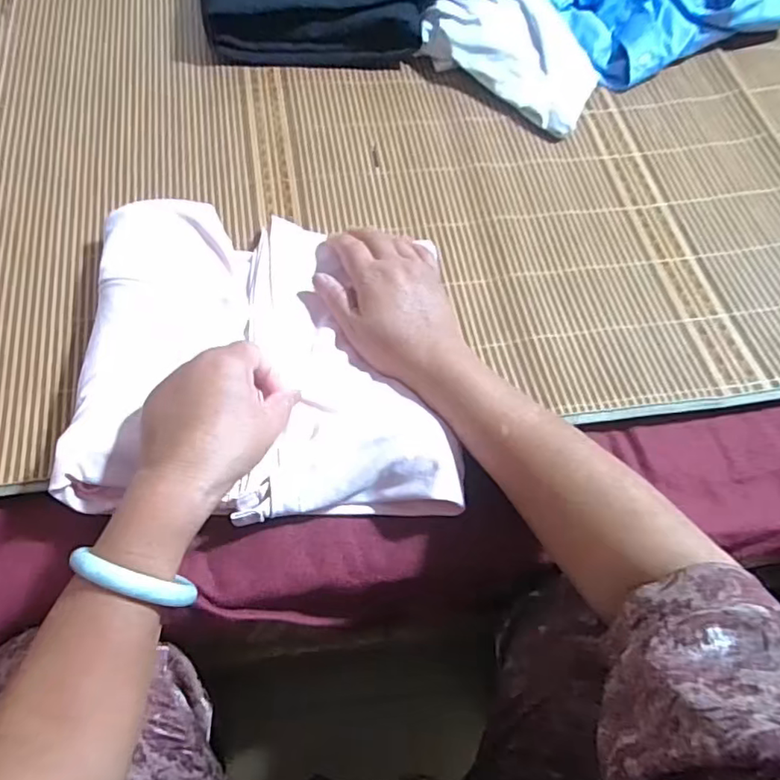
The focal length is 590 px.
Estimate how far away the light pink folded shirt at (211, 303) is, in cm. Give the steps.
Edges: (53, 454), (462, 454)
Actual size ≈ 32.0 cm
Size in the image = 462 - 53 = 409 px
Distance from the camera = focal length × actual size / size in the image = 590 × 32.0 / 409 = 46.2 cm
